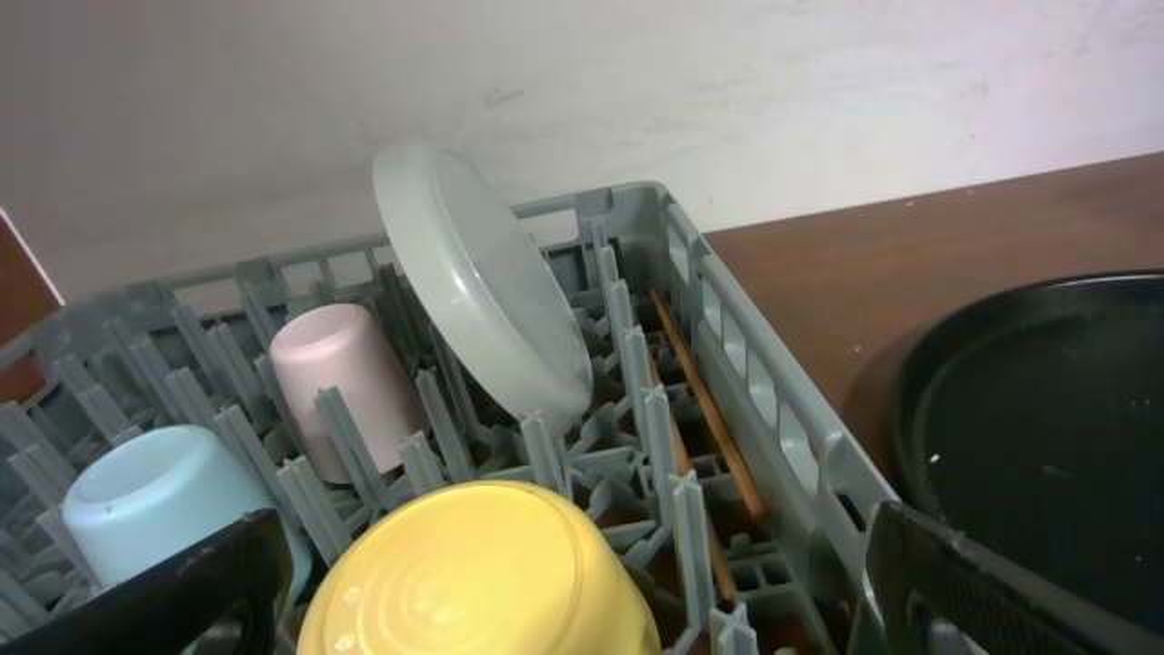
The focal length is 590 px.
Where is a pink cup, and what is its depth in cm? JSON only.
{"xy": [330, 346], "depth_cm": 30.3}
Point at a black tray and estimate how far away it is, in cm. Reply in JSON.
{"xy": [1028, 401], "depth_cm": 33.1}
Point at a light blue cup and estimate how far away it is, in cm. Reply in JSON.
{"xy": [168, 490], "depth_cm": 22.5}
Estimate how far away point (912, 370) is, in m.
0.35
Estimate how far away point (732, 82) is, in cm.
54.8
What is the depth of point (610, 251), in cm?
43.6
